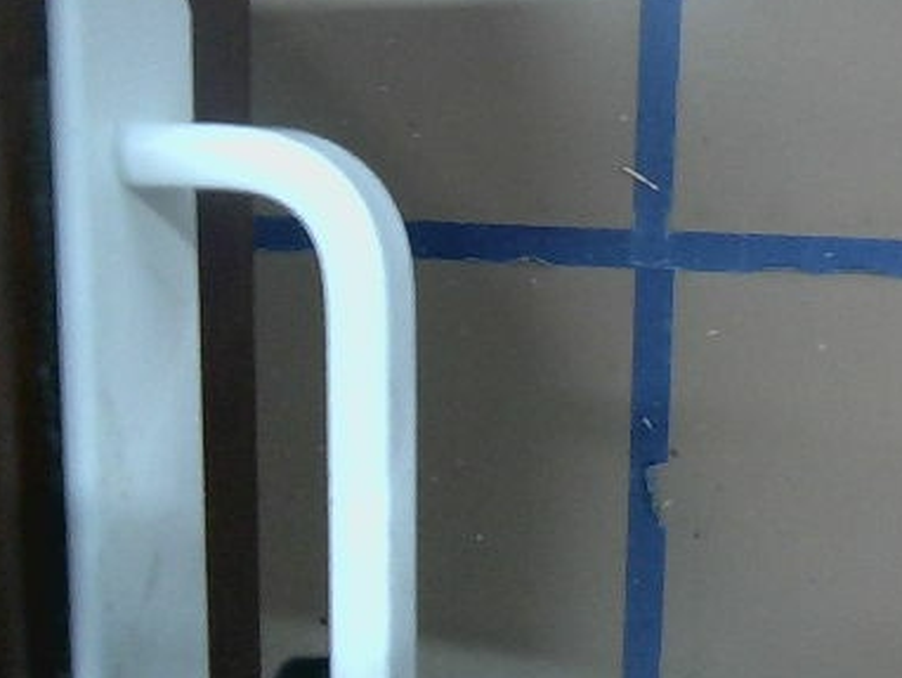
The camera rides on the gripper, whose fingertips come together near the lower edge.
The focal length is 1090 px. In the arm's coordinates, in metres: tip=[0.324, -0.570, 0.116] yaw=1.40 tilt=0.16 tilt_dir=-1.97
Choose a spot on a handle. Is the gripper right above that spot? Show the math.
Handle: at (133, 161)
Spot straight below the gripper: (721, 477)
Offset right in the picture: about -0.059 m
Offset up in the picture: about 0.074 m
Picture right, in the arm's axes = (cos(yaw), sin(yaw)) = (cos(1.40), sin(1.40)) = (0.170, 0.985)
Picture up, in the arm's axes = (-sin(yaw), cos(yaw)) = (-0.985, 0.170)
Move = offset right * picture right + offset up * picture up = -0.059 * (0.170, 0.985) + 0.074 * (-0.985, 0.170) = (-0.083, -0.046) m
New position = tip + move = (0.324, -0.570) + (-0.083, -0.046) = (0.241, -0.616) m
Distance to move = sqrt((-0.083)^2 + (-0.046)^2) = 0.095 m
Lined up (within 0.02 m)? 0.095 >= 0.02, so no
